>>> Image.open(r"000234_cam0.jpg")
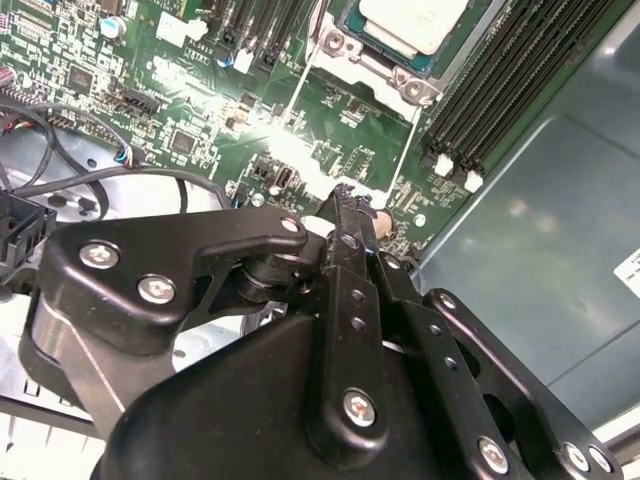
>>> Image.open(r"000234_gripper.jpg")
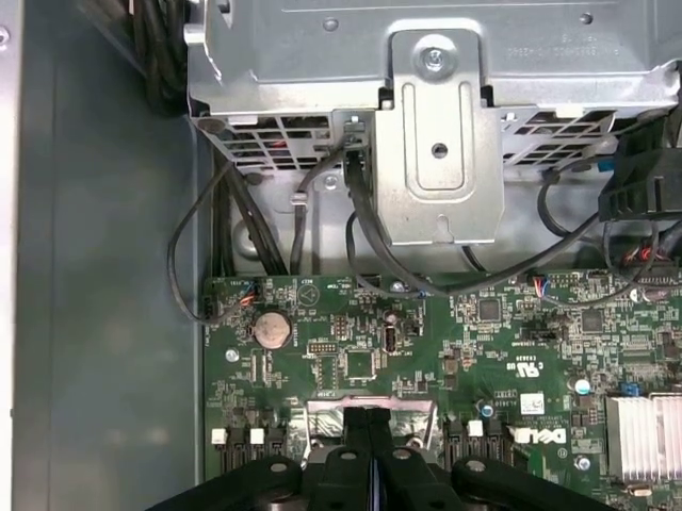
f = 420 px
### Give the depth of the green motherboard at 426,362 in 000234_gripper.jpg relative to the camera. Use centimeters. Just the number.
23.8

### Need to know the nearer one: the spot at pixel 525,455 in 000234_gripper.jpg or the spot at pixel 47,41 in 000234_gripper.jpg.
spot at pixel 47,41 in 000234_gripper.jpg

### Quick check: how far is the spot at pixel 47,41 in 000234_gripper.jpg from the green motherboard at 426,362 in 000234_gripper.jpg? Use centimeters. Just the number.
21.4

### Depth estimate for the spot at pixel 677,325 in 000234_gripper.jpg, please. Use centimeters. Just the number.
23.6

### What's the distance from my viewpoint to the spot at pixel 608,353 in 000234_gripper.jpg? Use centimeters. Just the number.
23.6

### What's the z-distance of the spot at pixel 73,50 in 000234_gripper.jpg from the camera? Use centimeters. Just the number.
13.1

